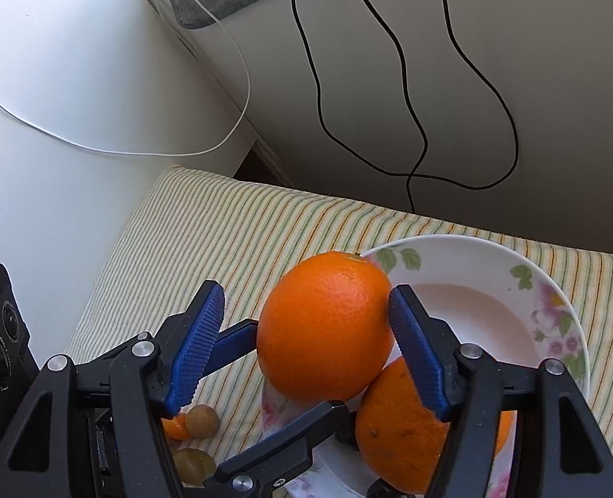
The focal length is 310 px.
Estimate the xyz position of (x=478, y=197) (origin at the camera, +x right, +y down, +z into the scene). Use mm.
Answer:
(236, -65, 376)

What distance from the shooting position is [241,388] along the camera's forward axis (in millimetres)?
209

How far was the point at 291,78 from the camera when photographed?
0.32 metres

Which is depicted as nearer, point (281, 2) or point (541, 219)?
point (281, 2)

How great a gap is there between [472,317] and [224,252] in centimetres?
20.5

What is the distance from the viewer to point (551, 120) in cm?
21.0

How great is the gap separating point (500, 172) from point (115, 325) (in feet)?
1.60

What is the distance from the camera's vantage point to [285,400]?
0.17m

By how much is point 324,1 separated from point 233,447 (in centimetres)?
36.4

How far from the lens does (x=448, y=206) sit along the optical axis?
1.377ft

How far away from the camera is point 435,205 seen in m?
0.43

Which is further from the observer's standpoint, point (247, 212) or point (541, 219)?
point (541, 219)

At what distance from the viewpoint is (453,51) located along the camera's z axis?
0.646 feet

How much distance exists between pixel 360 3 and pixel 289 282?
22.4cm

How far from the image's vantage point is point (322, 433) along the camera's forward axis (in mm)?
102

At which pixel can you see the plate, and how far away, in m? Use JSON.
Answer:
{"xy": [553, 309], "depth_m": 0.118}

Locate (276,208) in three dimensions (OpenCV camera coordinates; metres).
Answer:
(-0.026, -0.034, 0.262)

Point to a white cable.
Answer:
(48, 132)

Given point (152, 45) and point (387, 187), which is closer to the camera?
point (152, 45)
